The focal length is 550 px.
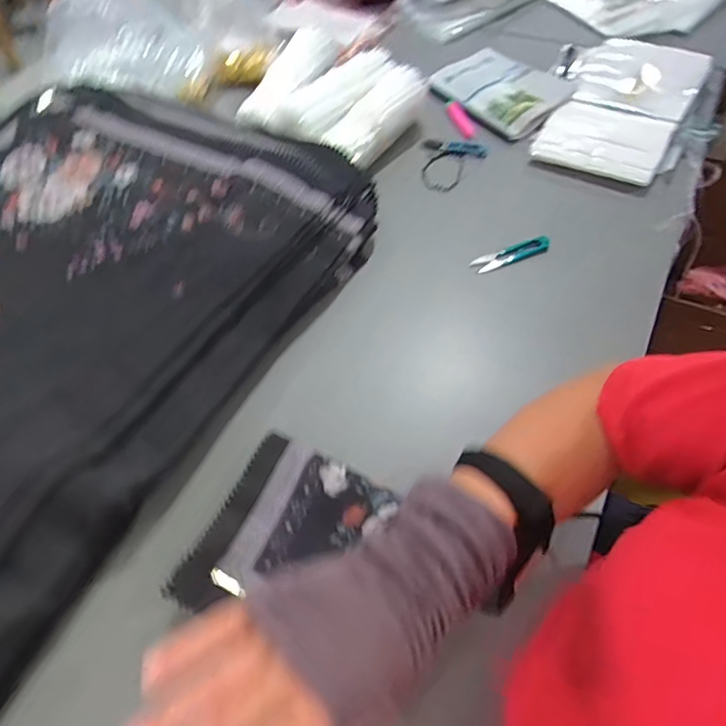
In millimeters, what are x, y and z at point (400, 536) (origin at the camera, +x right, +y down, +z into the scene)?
(23, 106, 332)

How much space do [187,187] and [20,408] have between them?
340 millimetres

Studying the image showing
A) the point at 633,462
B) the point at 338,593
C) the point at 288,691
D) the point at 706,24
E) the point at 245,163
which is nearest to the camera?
the point at 288,691

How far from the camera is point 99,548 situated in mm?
502

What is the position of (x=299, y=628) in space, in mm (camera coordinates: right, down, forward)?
(-33, 139, 286)

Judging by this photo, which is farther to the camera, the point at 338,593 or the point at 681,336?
the point at 681,336

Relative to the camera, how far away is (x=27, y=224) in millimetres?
696

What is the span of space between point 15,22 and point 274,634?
2774 millimetres

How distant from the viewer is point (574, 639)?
359mm

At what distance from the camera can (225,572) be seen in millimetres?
499

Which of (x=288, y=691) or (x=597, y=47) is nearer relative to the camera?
(x=288, y=691)

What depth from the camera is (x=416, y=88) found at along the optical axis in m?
0.812

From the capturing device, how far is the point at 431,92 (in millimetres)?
874

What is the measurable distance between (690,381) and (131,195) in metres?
0.653

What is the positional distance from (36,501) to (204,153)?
486 millimetres

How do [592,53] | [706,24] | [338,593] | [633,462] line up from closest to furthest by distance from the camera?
[338,593], [633,462], [592,53], [706,24]

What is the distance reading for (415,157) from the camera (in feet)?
2.662

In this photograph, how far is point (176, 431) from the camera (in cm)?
55.6

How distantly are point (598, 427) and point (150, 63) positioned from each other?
95.1 centimetres

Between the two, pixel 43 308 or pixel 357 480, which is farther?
pixel 43 308

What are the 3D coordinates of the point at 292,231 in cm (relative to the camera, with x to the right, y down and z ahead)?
(-8.8, -16.2, 67.4)

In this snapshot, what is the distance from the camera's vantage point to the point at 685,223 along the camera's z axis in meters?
0.705

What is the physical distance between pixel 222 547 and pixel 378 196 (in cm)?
50.8
